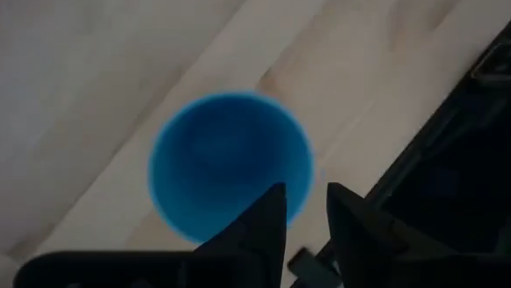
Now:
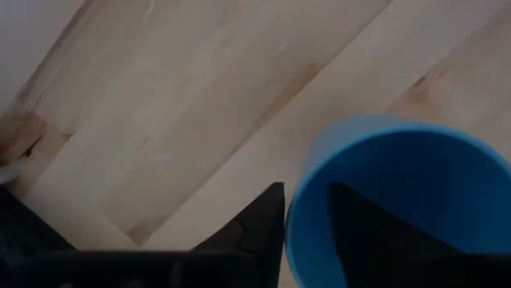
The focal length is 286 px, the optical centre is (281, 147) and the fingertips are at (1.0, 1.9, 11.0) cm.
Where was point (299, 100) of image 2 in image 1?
[173, 98]
